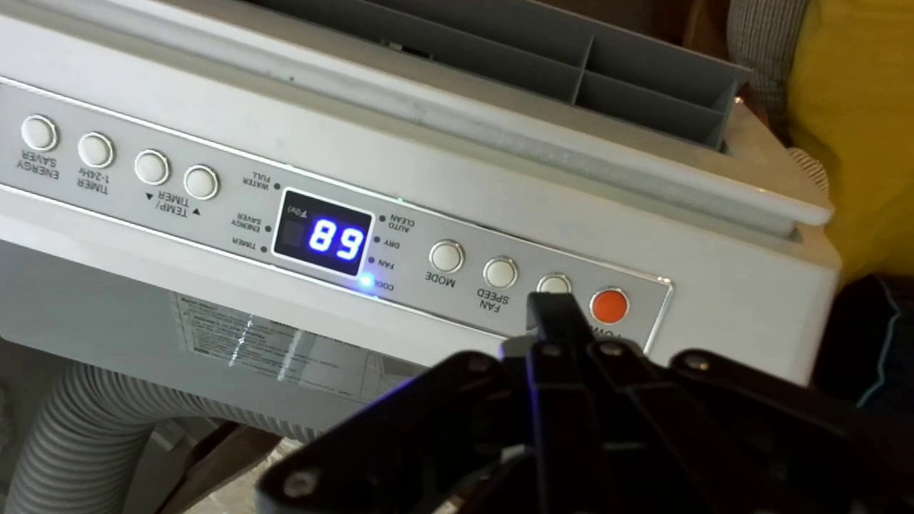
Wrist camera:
Query: Compute the norm of the vector from the white button at x=39, y=130 to the black display at x=325, y=229. Round it. Spell it out.
Result: Thirteen centimetres.
Query: From this photo, how wide is the black display at x=325, y=229? Round it. Spell it out.
Result: Four centimetres.
Query: Estimate the camera's range to the white button at x=39, y=130. Round it. Spell it out.
Result: Twenty-three centimetres.
Query: What depth would a depth sensor at the camera report for the round orange power button at x=610, y=300? Round it. Spell it out.
Result: Twenty-four centimetres.
